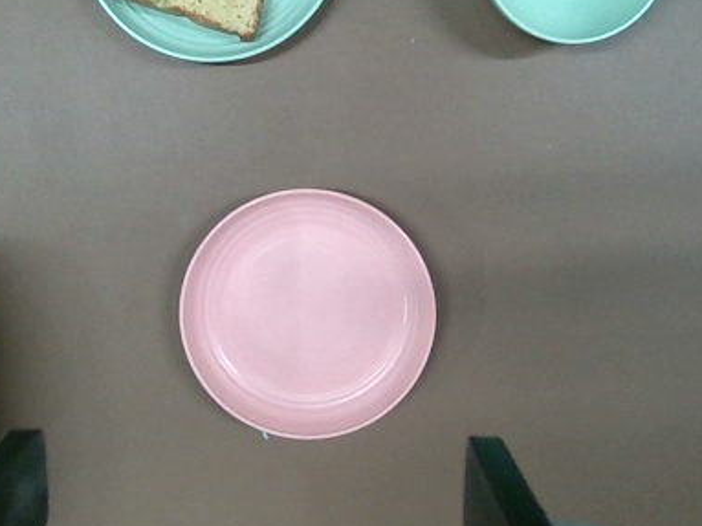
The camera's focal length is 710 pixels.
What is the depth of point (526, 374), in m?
0.57
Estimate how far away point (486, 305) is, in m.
0.57
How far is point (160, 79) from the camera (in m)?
0.55
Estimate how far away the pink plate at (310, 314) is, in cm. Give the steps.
True size ~ 19.9 cm
Edge pixels: (180, 314), (435, 314)
Size in pixels = 435 - 180 = 255 px
Distance = focal length * true size / size in pixels = 710 * 19.9 / 255 = 55.4 cm
